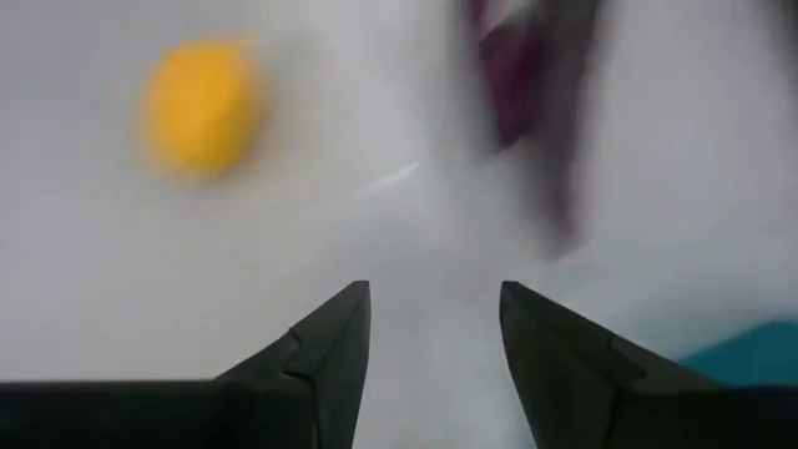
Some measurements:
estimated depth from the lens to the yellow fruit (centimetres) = 17.9
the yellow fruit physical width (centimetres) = 5.0
